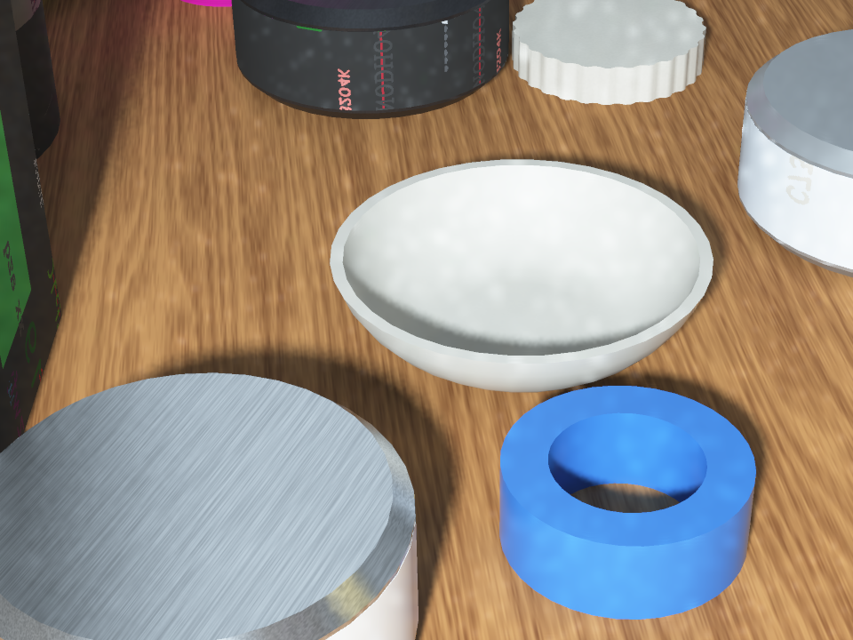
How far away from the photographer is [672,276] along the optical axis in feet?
1.37

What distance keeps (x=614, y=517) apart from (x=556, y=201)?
12.6cm

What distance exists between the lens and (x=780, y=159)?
1.437 feet

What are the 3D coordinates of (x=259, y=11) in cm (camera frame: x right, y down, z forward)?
(-4.9, -9.0, 50.9)

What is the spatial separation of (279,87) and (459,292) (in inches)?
4.62

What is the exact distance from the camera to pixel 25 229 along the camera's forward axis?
1.302 feet

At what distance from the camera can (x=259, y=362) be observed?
416 millimetres

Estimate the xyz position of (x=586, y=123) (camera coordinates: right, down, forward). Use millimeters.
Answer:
(47, -58, 513)

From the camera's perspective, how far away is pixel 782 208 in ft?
1.46

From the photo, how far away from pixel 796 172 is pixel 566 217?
2.29 inches

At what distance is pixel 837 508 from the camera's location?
369 mm

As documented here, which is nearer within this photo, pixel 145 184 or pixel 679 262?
pixel 679 262

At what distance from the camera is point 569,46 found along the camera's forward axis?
0.53 metres

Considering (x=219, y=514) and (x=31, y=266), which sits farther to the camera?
(x=31, y=266)

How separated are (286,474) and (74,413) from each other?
1.86 inches

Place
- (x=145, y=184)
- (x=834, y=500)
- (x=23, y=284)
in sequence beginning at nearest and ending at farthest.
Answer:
(x=834, y=500), (x=23, y=284), (x=145, y=184)

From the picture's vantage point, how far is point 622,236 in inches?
17.18
